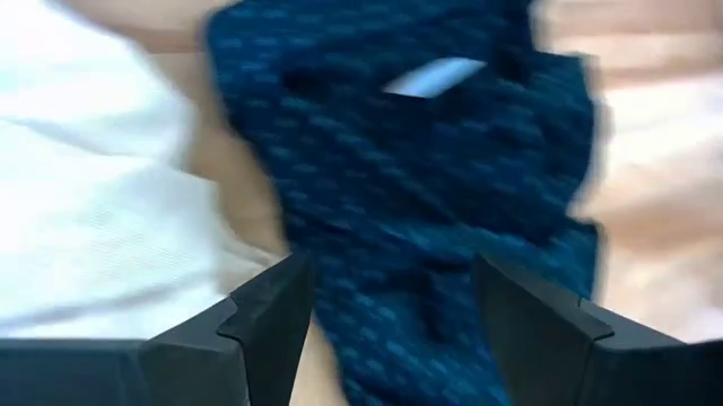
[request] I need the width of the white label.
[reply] ~20mm.
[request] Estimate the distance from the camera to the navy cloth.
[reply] ~232mm.
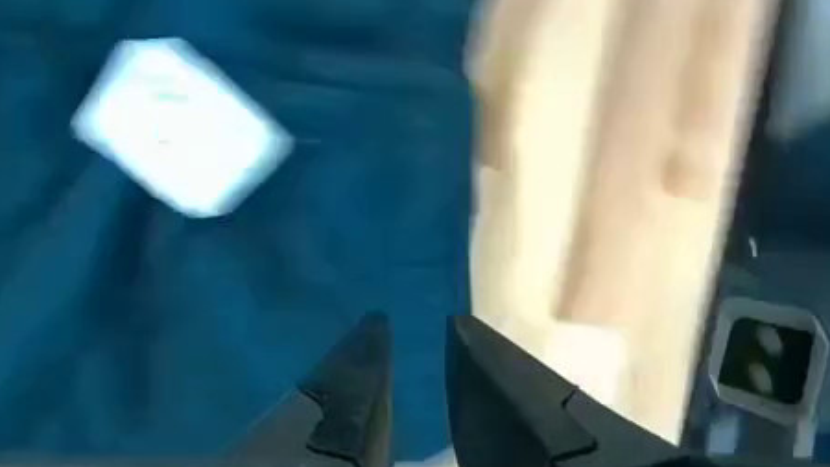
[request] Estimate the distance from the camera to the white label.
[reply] ~190mm.
